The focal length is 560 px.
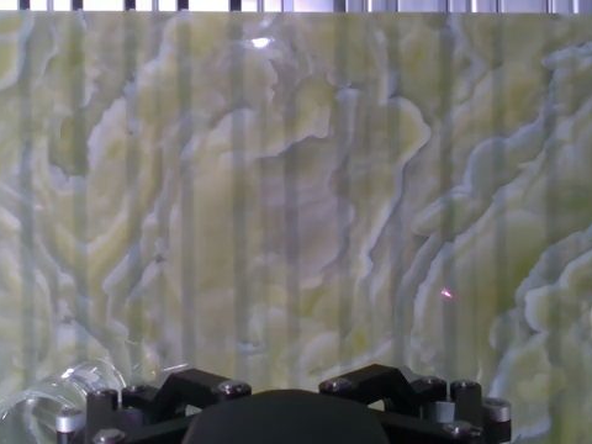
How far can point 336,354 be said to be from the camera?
0.425 metres

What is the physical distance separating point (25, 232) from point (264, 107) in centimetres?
20.3

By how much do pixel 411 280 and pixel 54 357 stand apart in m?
0.275

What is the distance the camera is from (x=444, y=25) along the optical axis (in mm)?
425

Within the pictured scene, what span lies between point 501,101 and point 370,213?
131 mm

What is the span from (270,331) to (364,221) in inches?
4.33

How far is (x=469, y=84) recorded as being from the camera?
42.6cm

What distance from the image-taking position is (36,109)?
1.378 ft

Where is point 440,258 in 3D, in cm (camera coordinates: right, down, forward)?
(11.1, 2.8, 42.6)

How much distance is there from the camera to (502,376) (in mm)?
428

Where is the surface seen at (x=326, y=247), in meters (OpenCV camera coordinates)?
(0.023, 0.019, 0.424)

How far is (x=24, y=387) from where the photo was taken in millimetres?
421

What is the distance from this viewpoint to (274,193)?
0.424 m

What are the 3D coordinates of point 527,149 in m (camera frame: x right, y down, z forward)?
(0.177, -0.055, 0.427)

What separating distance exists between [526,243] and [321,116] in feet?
0.603

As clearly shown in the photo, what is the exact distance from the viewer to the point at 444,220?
426 millimetres

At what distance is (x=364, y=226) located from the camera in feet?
1.394

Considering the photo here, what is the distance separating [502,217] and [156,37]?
29.7 cm
